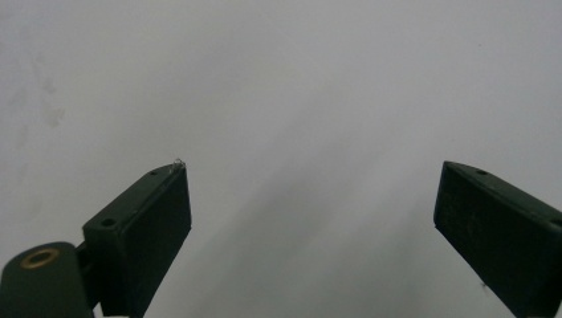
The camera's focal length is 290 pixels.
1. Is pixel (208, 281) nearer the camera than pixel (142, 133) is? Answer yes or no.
yes
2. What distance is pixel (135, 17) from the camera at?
roughly 186 mm
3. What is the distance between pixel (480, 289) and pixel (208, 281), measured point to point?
roughly 127 mm
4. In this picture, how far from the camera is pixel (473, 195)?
roughly 81 mm
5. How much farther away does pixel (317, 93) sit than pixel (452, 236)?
roughly 70 mm
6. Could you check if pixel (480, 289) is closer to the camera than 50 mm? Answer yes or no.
no
